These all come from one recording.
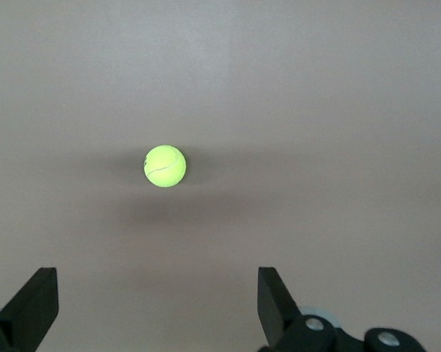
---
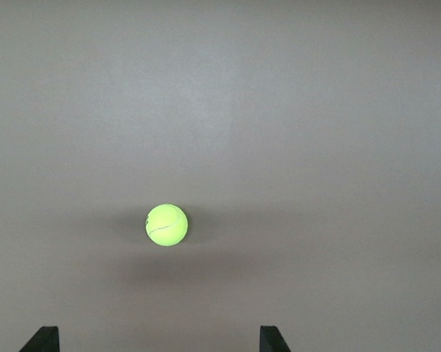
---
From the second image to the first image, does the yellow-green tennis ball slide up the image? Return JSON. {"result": "yes"}
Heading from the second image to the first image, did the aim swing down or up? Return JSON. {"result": "down"}
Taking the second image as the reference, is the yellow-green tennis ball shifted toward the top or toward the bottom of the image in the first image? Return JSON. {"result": "toward the top"}
